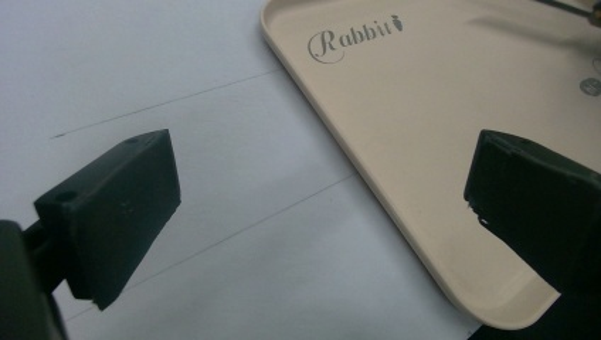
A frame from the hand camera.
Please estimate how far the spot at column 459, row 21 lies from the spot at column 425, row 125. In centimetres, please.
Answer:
Best guess: 12.6 cm.
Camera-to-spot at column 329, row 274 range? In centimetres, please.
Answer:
15.9 cm.
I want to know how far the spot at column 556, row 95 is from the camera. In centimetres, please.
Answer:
I'd estimate 25.7 cm.
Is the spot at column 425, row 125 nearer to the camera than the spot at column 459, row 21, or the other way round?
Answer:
The spot at column 425, row 125 sits closer.
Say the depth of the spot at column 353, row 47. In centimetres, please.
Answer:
I'd say 23.1 cm.
